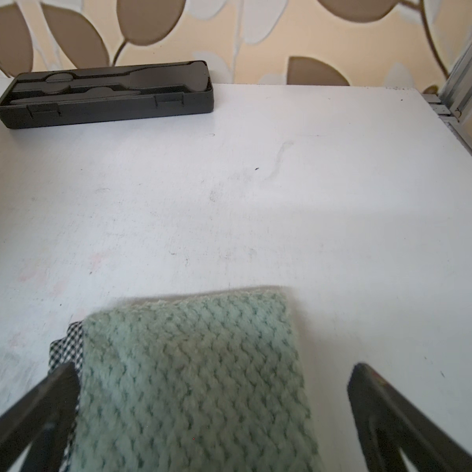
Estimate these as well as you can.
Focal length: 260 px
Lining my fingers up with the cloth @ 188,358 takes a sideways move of 1.2 cm to the left.
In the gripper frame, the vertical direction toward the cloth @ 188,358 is down.
